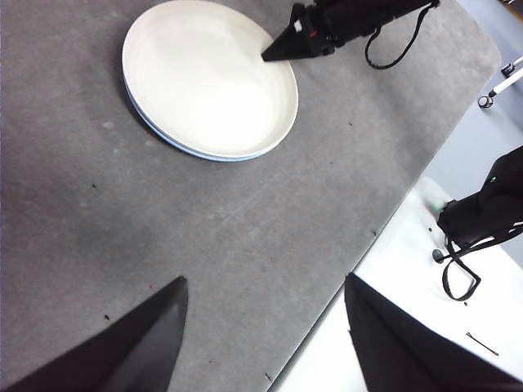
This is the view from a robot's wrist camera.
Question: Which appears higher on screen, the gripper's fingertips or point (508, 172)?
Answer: In the picture, point (508, 172) appears higher than the gripper's fingertips.

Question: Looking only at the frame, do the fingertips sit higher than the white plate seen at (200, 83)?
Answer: No.

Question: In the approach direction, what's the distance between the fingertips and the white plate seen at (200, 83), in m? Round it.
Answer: 0.36 meters in the pointing direction.

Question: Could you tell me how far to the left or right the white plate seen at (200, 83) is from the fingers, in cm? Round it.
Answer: Roughly 8 centimeters to the left for the white plate seen at (200, 83).

